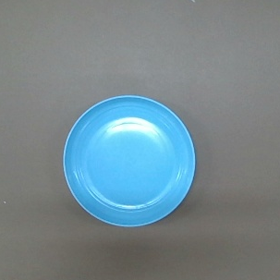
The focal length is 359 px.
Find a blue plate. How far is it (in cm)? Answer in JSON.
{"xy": [130, 162], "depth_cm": 55.4}
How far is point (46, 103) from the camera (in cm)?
55.5
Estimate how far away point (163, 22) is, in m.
0.540
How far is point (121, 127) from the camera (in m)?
0.549
